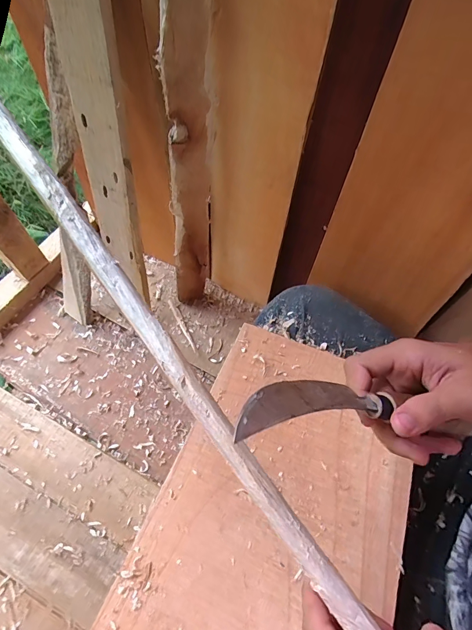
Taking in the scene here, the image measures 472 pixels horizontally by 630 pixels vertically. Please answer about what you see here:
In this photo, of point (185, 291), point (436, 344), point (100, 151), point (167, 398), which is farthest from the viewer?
point (185, 291)

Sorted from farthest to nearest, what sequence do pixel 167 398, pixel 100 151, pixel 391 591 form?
pixel 167 398, pixel 100 151, pixel 391 591

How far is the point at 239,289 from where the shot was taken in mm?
650

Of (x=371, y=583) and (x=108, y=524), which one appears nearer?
(x=371, y=583)

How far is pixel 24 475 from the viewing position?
0.519m

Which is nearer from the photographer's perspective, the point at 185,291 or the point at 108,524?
the point at 108,524

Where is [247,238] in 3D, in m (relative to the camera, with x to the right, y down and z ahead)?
(0.016, -0.110, 0.521)

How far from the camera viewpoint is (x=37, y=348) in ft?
2.017

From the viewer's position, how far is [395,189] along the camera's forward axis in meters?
0.360

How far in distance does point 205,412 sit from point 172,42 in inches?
12.47

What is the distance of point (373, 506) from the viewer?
12.35 inches

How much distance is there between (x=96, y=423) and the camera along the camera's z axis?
1.841 ft

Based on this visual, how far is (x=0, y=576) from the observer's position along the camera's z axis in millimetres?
463

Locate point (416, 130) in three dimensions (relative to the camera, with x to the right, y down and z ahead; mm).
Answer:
(152, -155, 303)

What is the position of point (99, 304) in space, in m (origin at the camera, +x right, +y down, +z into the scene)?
(-0.251, -0.019, 0.660)

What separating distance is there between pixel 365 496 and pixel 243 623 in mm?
138

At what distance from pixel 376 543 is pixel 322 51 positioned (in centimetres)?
40.7

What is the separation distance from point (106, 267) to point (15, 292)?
528mm

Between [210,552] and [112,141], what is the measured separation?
42.4cm

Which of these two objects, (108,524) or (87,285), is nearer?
(108,524)

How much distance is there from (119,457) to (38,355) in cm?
22.8

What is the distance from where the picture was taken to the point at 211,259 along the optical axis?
0.618m

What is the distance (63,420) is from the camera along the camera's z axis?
0.560 m
